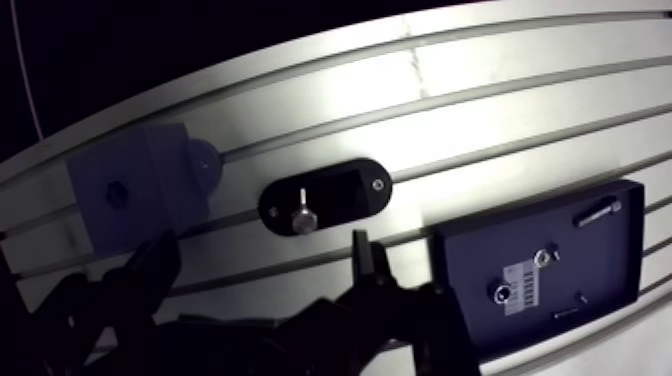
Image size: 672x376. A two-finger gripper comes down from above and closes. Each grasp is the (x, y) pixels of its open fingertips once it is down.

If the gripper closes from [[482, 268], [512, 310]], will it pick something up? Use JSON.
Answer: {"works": true}

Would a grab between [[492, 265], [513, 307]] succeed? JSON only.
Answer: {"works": true}

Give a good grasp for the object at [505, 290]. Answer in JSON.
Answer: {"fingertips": [[480, 307], [513, 273]]}

